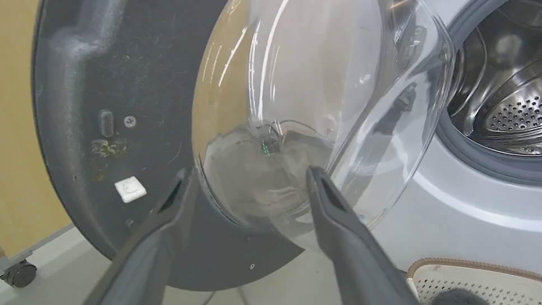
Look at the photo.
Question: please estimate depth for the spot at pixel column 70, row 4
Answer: Roughly 145 millimeters from the viewpoint.

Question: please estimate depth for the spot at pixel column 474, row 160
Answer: Roughly 488 millimeters from the viewpoint.

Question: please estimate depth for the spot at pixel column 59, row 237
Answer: Roughly 714 millimeters from the viewpoint.

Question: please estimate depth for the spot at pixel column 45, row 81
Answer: Roughly 147 millimeters from the viewpoint.

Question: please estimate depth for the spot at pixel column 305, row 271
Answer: Roughly 680 millimeters from the viewpoint.

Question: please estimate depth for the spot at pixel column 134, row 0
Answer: Roughly 156 millimeters from the viewpoint.

